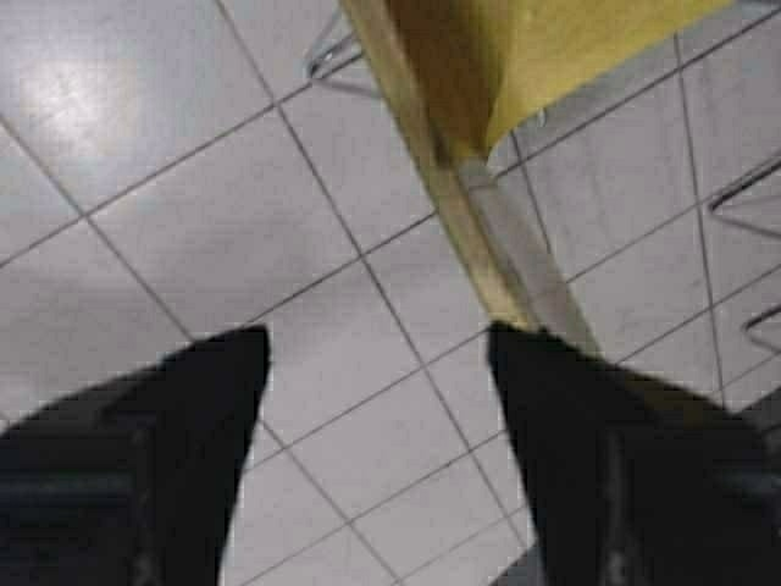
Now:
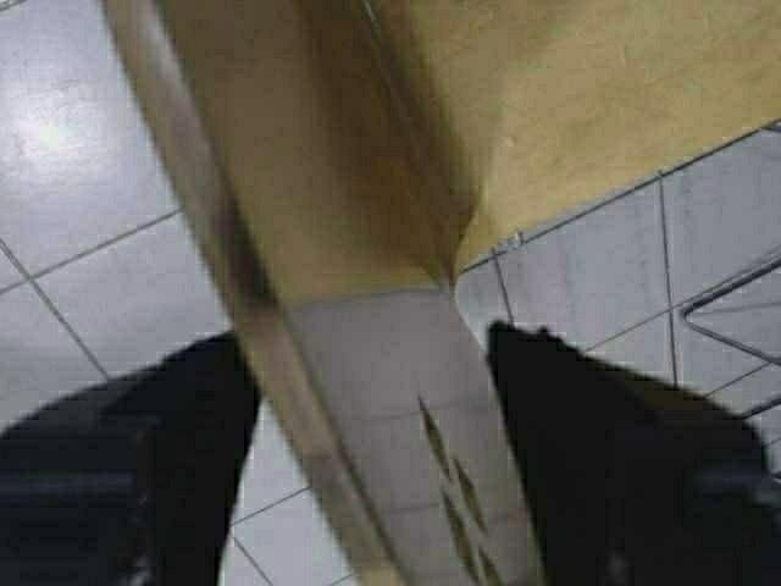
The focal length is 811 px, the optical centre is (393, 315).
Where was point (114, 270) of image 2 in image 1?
[162, 201]
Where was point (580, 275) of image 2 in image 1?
[606, 175]
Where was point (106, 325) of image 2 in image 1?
[160, 256]
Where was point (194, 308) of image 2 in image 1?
[240, 233]
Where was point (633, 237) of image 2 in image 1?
[657, 133]
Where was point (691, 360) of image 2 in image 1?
[721, 253]
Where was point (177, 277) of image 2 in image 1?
[221, 204]
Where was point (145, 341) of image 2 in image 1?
[197, 269]
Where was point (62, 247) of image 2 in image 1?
[113, 182]
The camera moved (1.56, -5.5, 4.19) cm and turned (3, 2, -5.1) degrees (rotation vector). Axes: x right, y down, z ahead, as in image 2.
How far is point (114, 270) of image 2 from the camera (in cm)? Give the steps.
Same point in image 1: (162, 201)
Lens distortion: small
Without the rotation = (162, 201) rotated by (-3, -2, 5.1) degrees = (142, 222)
Parallax in y = 222 - 270 = -48 px
Pixels from centre = 222 - 315 = -93 px
Depth = (focal length * move down - pixels from centre * move ahead) / parallax = (811 * (-5.5) - (-93) * 4.19) / (-48) = (-4460.5 - (-389.67)) / (-48) = -4070.83 / (-48) = 84.8 cm
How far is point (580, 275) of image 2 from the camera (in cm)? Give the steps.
Same point in image 1: (606, 175)
Lens distortion: small
Without the rotation = (606, 175) rotated by (-3, -2, 5.1) degrees = (584, 237)
Parallax in y = 237 - 275 = -38 px
Pixels from centre = 237 - 315 = -78 px
Depth = (focal length * move down - pixels from centre * move ahead) / parallax = (811 * (-5.5) - (-78) * 4.19) / (-38) = (-4460.5 - (-326.82)) / (-38) = -4133.68 / (-38) = 108.8 cm
